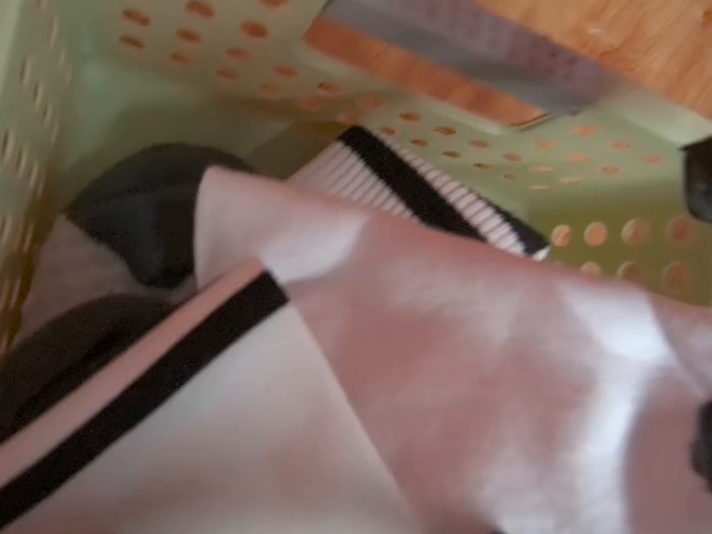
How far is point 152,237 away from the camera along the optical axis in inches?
5.54

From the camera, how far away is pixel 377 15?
0.129 m

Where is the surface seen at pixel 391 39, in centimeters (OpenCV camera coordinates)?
(0.8, -5.4, 13.8)

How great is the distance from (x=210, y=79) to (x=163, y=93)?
0.80 inches

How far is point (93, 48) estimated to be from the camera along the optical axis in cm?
15.7

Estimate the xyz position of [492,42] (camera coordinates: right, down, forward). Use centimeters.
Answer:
(3.4, -5.3, 13.9)

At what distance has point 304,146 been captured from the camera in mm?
199

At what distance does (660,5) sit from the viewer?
11.76 inches

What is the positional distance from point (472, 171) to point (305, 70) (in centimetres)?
9.0

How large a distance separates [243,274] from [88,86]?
0.111 meters

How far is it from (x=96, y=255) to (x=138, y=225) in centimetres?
1.4

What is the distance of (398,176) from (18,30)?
109mm

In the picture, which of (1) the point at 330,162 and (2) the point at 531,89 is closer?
(2) the point at 531,89

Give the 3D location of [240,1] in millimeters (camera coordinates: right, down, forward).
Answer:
(-29, -61, 129)

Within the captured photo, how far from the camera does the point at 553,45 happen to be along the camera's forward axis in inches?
5.80

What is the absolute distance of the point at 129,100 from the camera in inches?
6.85

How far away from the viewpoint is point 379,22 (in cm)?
13.2

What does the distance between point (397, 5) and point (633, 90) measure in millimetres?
78

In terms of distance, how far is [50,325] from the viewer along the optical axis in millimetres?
115
